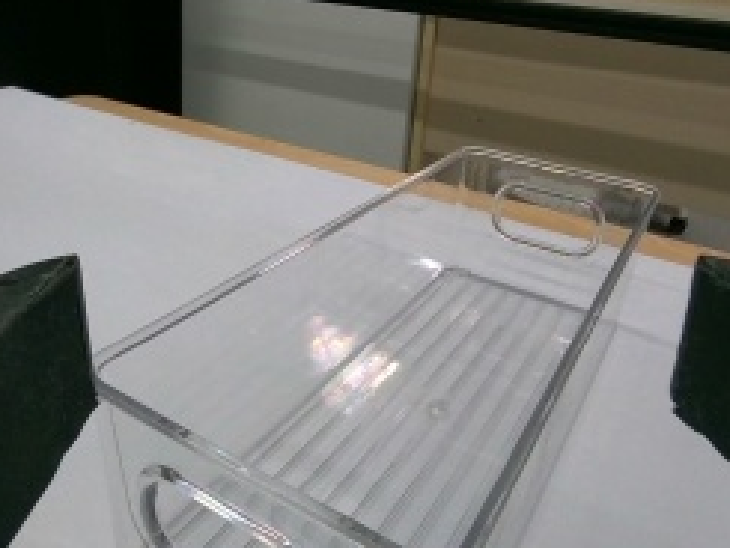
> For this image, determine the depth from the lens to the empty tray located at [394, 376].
11.0 in
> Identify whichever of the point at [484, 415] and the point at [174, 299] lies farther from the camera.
the point at [174, 299]
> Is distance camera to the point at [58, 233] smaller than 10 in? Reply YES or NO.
NO
